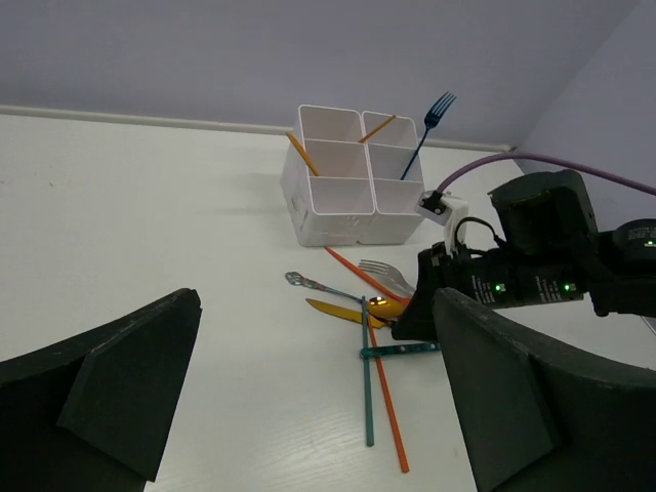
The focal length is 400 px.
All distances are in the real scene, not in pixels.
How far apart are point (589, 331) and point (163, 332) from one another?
0.72m

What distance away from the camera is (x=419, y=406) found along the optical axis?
468mm

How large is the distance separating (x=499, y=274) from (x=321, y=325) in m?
0.22

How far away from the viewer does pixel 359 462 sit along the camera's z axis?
40.7 cm

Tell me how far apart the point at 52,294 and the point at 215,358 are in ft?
0.59

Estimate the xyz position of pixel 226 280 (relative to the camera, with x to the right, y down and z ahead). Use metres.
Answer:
(-0.129, 0.035, 0.491)

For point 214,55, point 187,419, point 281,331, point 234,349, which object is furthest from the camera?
point 214,55

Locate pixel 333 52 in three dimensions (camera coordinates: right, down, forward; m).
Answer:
(0.004, -0.327, 0.655)

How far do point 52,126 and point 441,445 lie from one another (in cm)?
65.5

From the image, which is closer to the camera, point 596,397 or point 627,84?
point 596,397

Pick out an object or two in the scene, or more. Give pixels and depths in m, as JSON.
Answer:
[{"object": "blue fork", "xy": [431, 123], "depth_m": 0.598}]

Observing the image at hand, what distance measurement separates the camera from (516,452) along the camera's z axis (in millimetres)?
84

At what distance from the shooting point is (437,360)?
0.52 metres

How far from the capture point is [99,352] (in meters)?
0.09

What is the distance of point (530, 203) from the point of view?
337 mm

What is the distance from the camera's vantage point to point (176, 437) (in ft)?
1.21

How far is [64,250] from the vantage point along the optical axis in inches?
17.61

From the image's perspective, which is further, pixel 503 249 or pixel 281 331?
pixel 281 331
